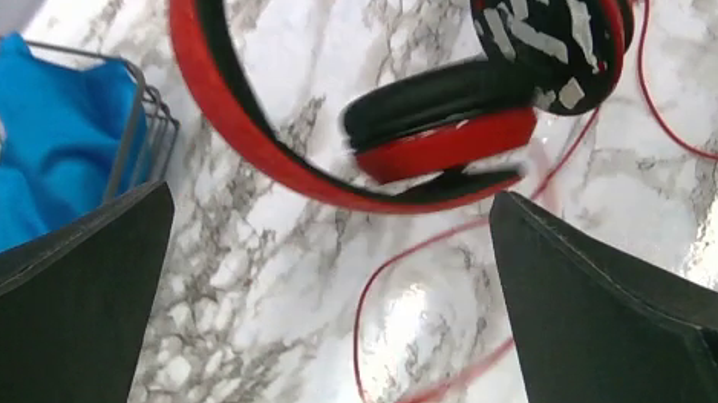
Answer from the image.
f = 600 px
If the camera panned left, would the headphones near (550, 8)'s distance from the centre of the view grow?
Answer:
yes
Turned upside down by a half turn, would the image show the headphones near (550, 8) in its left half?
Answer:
yes
